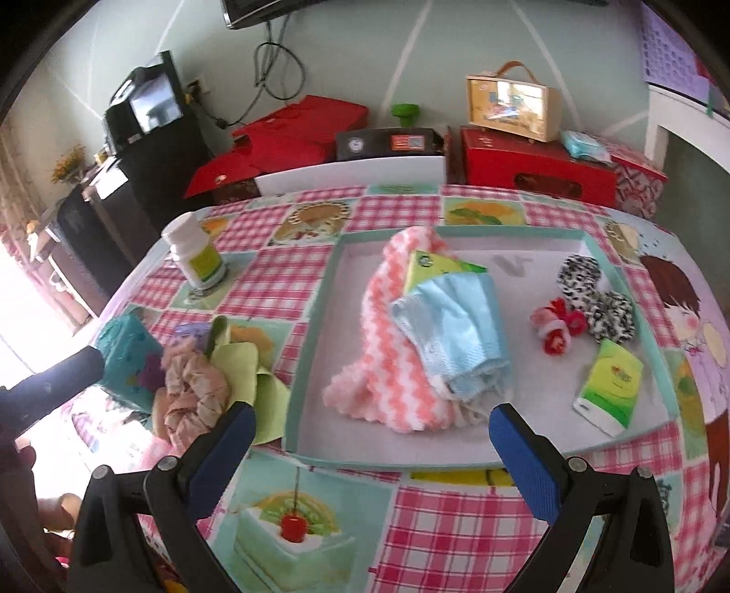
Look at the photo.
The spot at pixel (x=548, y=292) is zero centimetres above the table.
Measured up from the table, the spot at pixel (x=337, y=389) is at two centimetres.
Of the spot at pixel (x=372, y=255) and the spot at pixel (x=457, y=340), the spot at pixel (x=372, y=255) is lower.
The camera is nineteen centimetres above the table.
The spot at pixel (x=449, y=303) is five centimetres above the table.
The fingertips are seven centimetres off the table.
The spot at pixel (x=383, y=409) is two centimetres above the table.
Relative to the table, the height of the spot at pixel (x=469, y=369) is four centimetres.
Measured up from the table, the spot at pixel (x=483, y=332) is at five centimetres.
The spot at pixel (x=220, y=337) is three centimetres above the table.
